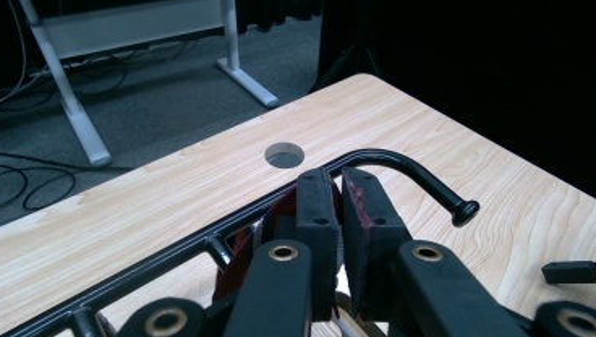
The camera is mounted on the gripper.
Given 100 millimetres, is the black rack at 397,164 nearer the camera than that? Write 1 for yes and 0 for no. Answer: 0
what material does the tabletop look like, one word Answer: Wood
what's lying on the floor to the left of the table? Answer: Some dark cables are lying on the floor there.
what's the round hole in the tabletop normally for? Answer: It's normally for passing cables through the desk.
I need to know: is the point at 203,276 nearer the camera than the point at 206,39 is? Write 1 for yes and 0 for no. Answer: 1
